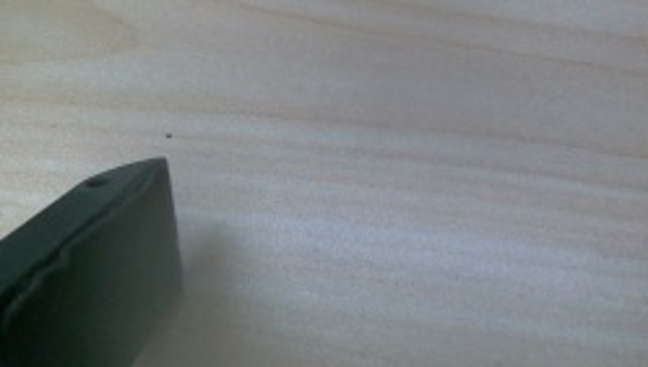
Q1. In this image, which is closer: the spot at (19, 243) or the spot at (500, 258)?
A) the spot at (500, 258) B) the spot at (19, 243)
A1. B

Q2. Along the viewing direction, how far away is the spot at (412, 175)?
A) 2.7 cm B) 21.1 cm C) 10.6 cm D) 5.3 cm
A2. C

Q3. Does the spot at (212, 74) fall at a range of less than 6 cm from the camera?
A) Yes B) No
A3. B

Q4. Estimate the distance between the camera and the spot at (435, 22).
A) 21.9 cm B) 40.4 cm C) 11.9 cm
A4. C

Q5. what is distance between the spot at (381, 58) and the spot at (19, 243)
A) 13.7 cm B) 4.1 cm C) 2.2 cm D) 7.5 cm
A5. D

